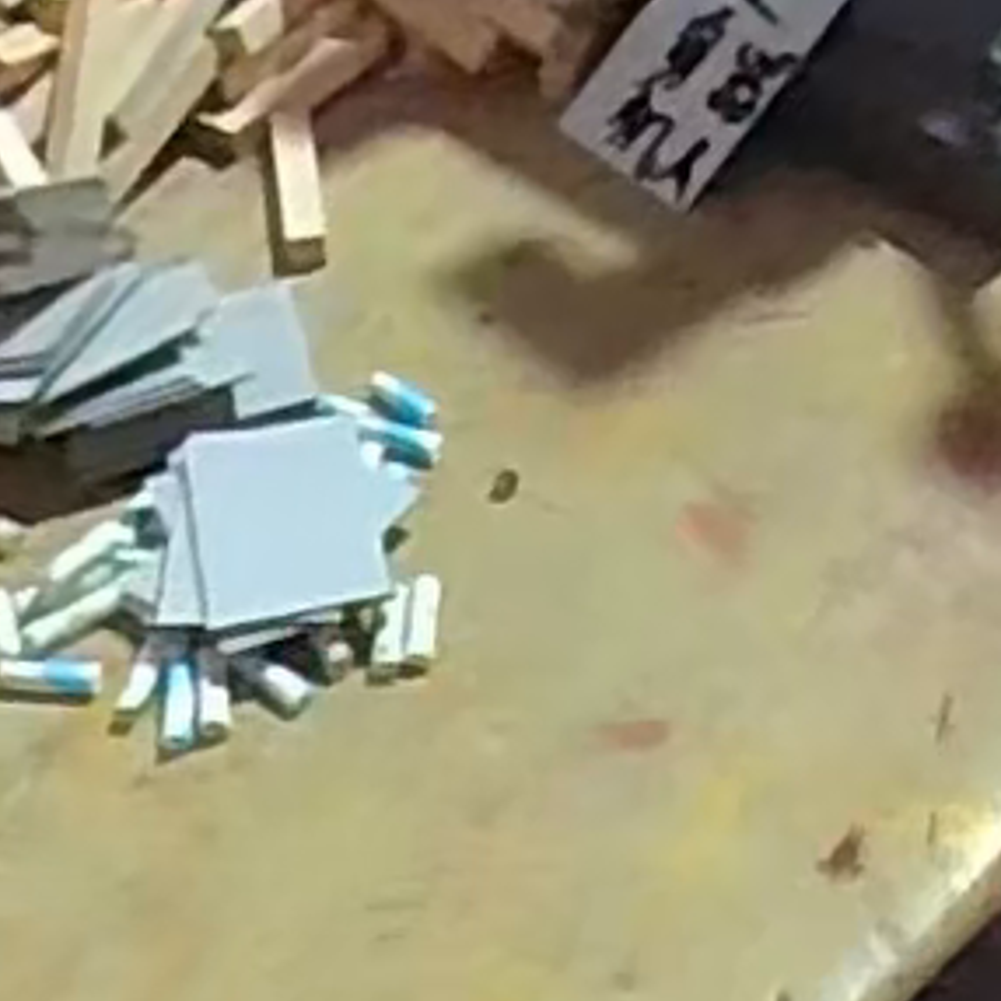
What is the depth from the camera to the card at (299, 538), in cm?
47.9
